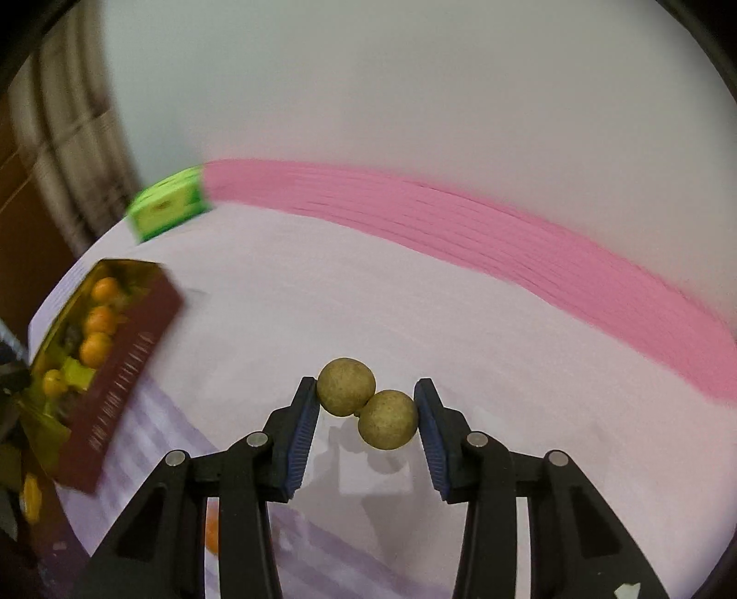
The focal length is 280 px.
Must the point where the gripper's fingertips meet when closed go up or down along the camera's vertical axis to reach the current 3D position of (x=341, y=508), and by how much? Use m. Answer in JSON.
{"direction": "down", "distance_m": 0.078}

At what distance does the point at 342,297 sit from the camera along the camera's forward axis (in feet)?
0.79

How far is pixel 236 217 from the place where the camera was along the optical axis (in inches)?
13.62

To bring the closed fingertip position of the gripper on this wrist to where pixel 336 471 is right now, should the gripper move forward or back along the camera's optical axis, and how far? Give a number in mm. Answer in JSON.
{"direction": "forward", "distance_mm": 24}

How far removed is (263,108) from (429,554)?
626 mm

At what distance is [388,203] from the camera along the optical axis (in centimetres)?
33.6

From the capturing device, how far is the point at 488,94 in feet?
0.79

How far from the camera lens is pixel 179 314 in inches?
9.48

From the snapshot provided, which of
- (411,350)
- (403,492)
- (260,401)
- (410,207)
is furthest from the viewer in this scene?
(410,207)

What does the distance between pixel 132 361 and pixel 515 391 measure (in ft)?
1.04

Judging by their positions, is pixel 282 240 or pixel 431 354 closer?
pixel 431 354

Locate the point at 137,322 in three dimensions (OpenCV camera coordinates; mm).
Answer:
(-207, 8, 195)

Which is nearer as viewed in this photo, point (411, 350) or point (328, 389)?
point (328, 389)

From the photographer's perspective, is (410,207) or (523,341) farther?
(410,207)

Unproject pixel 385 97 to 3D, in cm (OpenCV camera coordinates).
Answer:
(2.5, -29.6, 30.6)

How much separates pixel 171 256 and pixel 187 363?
0.19 metres

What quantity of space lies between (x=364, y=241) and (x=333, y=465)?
21.5cm

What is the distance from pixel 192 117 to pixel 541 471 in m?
0.82

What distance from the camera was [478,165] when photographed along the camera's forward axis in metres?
0.32

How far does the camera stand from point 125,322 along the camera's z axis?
0.18 meters

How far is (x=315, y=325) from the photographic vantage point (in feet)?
0.74

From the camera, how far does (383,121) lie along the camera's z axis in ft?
1.10

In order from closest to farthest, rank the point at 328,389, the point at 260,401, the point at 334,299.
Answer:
the point at 328,389, the point at 260,401, the point at 334,299

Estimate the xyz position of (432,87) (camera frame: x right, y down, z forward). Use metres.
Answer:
(0.082, -0.285, 0.268)

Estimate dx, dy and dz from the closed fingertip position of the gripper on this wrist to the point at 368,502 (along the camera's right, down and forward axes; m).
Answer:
(0.000, 0.075, 0.011)

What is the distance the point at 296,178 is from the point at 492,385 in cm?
40.4

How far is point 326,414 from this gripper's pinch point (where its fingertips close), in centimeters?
6.4
